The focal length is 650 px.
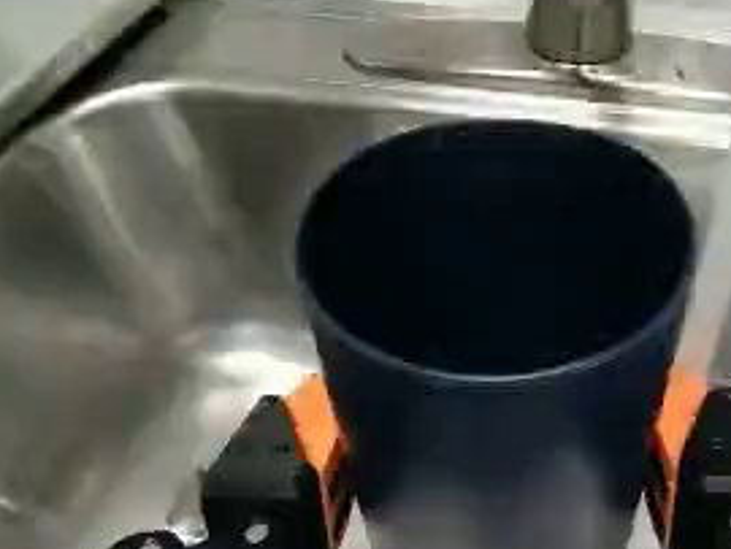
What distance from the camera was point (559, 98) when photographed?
30.7 cm

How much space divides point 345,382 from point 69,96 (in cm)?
31.9

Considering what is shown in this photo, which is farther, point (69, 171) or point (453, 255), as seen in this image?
point (69, 171)

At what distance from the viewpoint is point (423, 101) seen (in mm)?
328

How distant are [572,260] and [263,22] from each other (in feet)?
0.999

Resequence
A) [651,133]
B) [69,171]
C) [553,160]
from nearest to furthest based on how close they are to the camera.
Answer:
1. [553,160]
2. [651,133]
3. [69,171]

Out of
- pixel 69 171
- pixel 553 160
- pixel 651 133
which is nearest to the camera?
pixel 553 160

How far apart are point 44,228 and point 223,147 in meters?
0.096

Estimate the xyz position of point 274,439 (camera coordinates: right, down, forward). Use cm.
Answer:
(-1.8, 3.5, 14.3)

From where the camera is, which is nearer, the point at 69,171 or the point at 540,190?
the point at 540,190

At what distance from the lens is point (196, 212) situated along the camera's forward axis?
0.410m

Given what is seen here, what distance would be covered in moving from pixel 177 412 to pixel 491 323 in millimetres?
322

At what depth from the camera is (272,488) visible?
0.131 meters

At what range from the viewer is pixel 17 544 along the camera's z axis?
38.0 cm

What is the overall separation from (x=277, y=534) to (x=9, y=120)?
0.903ft

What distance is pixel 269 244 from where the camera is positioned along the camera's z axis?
0.419m

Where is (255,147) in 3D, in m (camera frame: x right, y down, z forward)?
(-0.059, -0.071, 0.376)

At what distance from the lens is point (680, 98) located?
29.0cm

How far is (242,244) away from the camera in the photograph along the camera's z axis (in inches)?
16.71

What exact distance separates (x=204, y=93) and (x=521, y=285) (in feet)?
0.839

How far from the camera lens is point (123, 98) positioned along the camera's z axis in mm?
370

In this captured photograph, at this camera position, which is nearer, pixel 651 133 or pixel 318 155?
pixel 651 133

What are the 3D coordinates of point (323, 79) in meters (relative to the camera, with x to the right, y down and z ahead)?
(-0.021, -0.105, 0.353)
